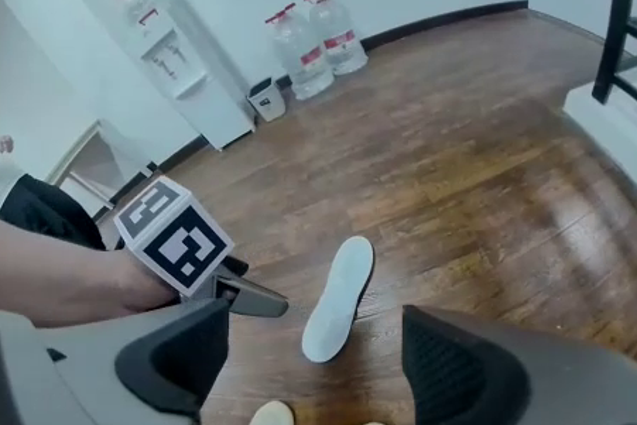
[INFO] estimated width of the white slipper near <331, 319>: 0.108 meters.
